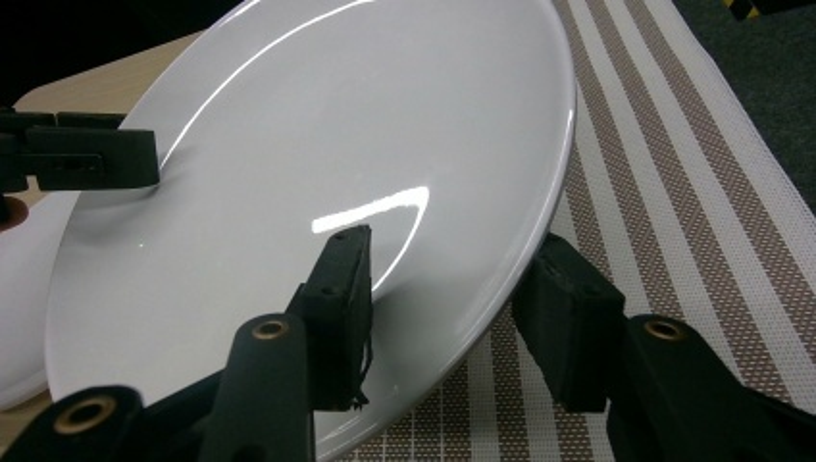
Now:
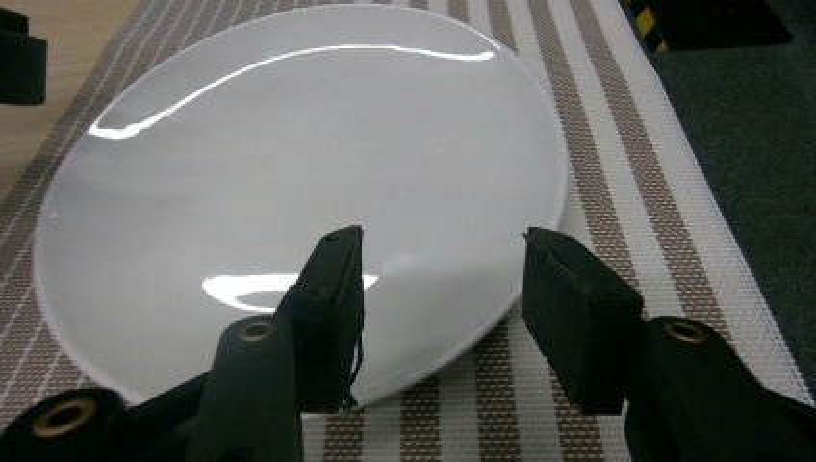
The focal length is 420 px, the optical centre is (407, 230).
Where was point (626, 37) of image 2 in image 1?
[681, 31]
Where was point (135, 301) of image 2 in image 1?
hidden
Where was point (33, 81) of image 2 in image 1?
moved
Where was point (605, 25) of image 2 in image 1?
[663, 26]
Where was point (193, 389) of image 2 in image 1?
on the gripper
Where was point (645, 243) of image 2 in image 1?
[709, 187]
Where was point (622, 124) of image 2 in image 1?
[684, 102]
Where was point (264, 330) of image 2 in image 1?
on the gripper
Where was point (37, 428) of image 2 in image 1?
on the gripper
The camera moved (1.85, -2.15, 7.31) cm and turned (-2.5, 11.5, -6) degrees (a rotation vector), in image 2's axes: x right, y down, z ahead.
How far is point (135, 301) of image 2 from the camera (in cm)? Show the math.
Same point in image 1: hidden, so can't triangulate
Depth by eye: about 14.2 cm
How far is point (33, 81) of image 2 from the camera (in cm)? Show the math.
Same point in image 1: it moved, so can't triangulate
Depth by eye: about 14.4 cm
